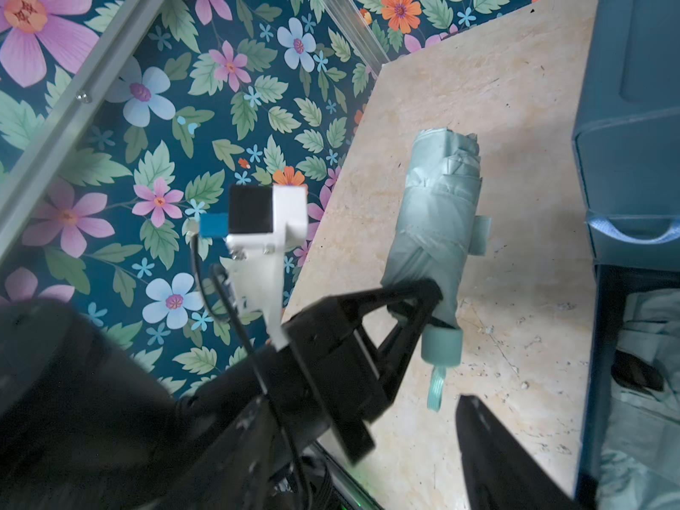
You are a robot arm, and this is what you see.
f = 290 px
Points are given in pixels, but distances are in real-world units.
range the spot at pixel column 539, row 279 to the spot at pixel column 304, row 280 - 0.396 m
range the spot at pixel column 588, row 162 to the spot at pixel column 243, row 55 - 0.557 m
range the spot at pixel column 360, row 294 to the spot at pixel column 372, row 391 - 0.046 m
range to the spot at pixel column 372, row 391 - 0.138 m
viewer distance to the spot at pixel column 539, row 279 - 0.295 m
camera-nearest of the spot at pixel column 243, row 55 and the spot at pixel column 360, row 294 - the spot at pixel column 360, row 294
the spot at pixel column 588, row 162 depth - 0.122 m
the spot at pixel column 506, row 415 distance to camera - 0.275 m
